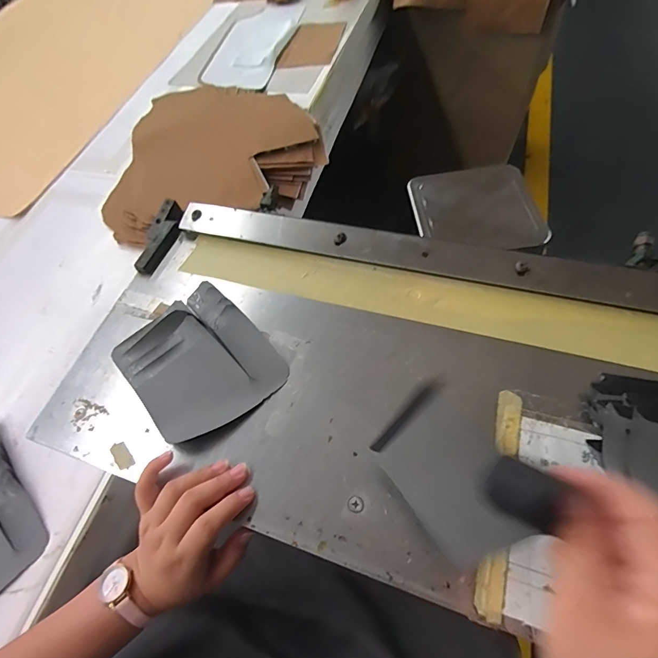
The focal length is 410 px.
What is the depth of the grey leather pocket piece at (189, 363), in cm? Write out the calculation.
Edge pixels: (144, 407), (257, 327)
True span: about 13.7 cm
Apparent span = sqrt((257 - 144)^2 + (407 - 327)^2) = 138 px
Depth = focal length * true span / apparent span = 410 * 13.7 / 138 = 40.7 cm
